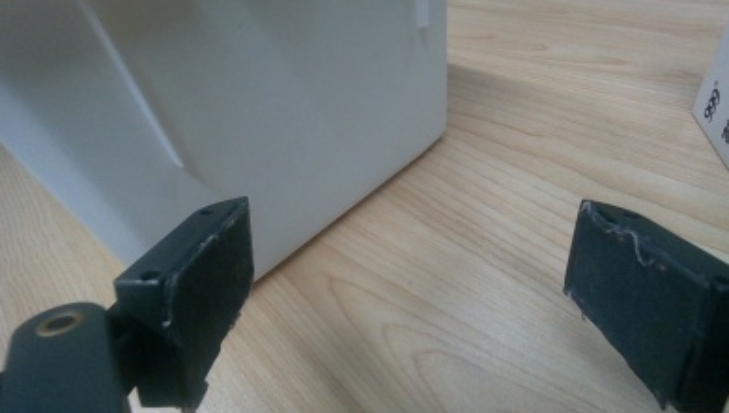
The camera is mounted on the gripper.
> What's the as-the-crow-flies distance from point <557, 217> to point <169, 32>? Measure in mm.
152 millimeters.
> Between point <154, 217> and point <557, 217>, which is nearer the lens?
Point <154, 217>.
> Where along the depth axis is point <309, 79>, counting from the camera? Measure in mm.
136 millimeters.
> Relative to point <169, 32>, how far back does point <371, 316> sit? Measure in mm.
47 millimeters.
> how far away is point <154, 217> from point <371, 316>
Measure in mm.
79 millimeters.
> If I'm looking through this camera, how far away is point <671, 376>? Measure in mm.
69 millimeters.
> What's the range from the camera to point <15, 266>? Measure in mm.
199 millimeters.
